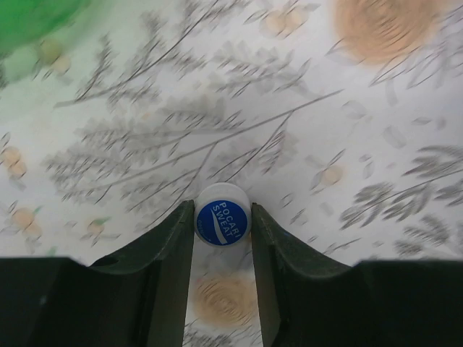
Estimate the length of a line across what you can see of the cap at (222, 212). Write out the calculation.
Actual size ≈ 3.1 cm
Edges: (222, 183), (222, 246)
Size in pixels = 246 − 183 = 63 px
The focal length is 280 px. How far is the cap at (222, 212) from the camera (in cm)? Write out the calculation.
Depth = focal length × actual size / size in pixels = 280 × 3.1 / 63 = 13.8 cm
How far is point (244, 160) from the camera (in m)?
0.144
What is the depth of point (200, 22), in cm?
12.6
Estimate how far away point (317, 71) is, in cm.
12.9
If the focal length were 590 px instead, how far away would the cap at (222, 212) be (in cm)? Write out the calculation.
Depth = focal length × actual size / size in pixels = 590 × 3.1 / 63 = 29.0 cm
